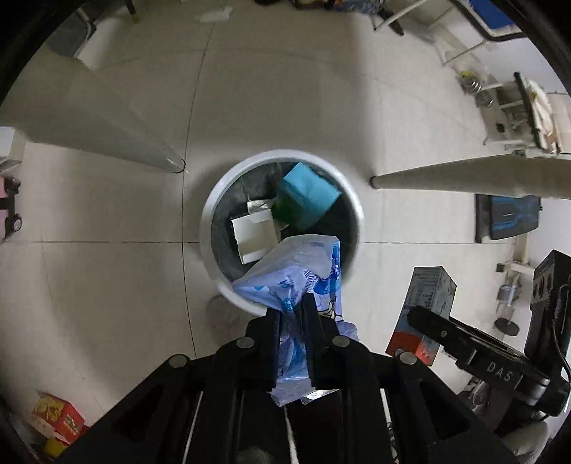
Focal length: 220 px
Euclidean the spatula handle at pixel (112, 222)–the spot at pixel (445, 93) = Spatula handle not visible.
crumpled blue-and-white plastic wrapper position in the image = (296, 264)
